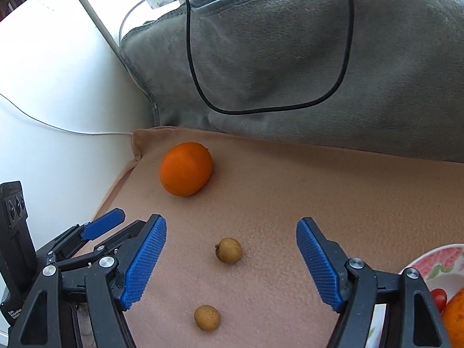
<question>To grasp the large orange at (186, 168), what opening width is needed (centimetres)? No need to be exact.</question>
<answer>7 cm</answer>
<question>In terms of depth, which comes first from the camera: the large orange at (186, 168) or the grey blanket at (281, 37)?</question>
<answer>the grey blanket</answer>
